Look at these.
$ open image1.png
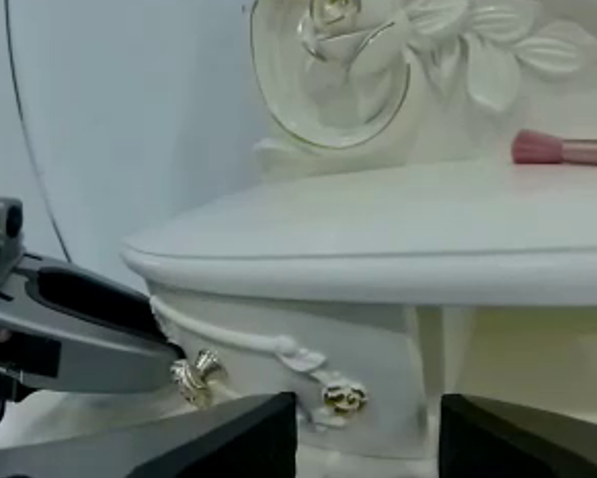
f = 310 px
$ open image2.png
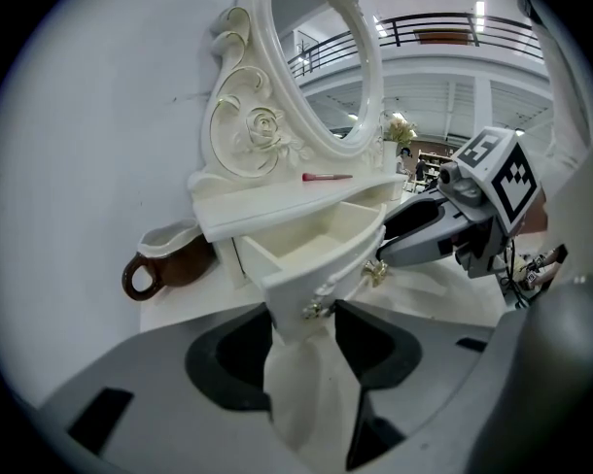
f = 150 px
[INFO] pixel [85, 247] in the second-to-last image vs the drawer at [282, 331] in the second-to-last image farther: Pixel [85, 247] in the second-to-last image.
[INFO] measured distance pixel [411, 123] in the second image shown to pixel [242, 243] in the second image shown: 0.841 m.
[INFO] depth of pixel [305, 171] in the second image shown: 0.302 m.
